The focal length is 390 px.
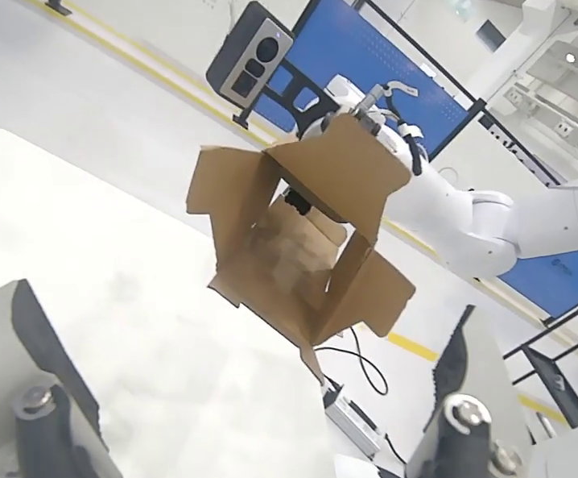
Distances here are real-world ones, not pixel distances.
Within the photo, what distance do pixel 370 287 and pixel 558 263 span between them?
14.758 ft

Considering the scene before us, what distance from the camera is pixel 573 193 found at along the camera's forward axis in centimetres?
49.3

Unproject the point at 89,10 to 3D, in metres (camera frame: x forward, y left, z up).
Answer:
(2.635, 1.337, 1.535)

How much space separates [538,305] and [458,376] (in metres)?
4.944

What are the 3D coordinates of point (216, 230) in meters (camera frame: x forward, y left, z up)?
(0.214, 0.040, 0.005)

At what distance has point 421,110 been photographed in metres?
3.160

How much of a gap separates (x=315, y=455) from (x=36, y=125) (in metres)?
1.747

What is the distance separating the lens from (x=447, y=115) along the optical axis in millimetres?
3215

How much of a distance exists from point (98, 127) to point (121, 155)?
7.83 inches

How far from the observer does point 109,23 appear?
105.90 inches

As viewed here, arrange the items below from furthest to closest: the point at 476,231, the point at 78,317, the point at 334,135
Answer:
the point at 476,231, the point at 78,317, the point at 334,135

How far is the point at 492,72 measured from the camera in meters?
5.165

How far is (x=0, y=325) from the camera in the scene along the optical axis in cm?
7.8

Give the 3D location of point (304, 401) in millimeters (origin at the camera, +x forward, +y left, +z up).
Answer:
(557, -25, -243)

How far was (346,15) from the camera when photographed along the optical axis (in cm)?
276.6

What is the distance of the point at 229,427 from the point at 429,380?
1.904 meters

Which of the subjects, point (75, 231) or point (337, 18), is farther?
point (337, 18)

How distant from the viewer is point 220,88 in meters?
0.302

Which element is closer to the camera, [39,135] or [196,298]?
[196,298]

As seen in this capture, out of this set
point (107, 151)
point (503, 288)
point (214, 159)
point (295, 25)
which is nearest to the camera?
point (214, 159)

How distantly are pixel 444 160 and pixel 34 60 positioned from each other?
3084 mm

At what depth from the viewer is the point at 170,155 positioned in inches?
82.98

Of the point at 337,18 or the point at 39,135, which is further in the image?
the point at 337,18
